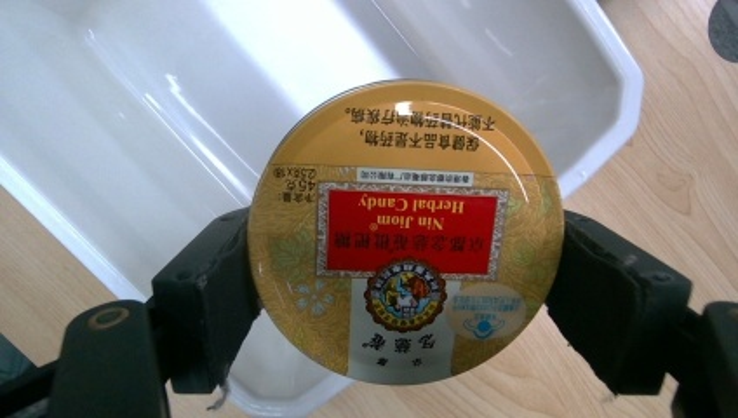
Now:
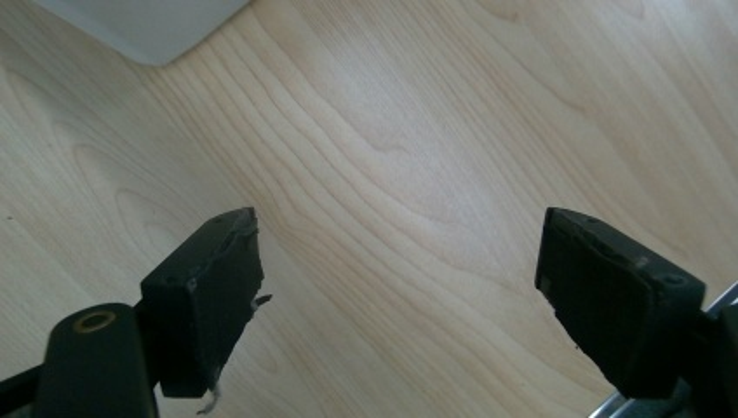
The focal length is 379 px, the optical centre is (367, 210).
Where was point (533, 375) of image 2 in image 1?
out of view
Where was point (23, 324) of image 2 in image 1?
out of view
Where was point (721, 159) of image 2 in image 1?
out of view
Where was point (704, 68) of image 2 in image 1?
out of view
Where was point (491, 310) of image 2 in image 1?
out of view
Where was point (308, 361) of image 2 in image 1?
out of view
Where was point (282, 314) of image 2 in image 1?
out of view
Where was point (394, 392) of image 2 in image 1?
out of view
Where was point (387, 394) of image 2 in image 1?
out of view
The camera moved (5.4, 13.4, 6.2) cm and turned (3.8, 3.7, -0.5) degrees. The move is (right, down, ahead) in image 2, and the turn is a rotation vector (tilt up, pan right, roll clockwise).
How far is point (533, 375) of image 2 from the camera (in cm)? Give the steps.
Same point in image 1: out of view, so can't triangulate
Depth ≈ 22.3 cm
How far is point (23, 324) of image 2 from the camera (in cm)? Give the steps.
Same point in image 1: out of view, so can't triangulate
Depth ≈ 18.9 cm
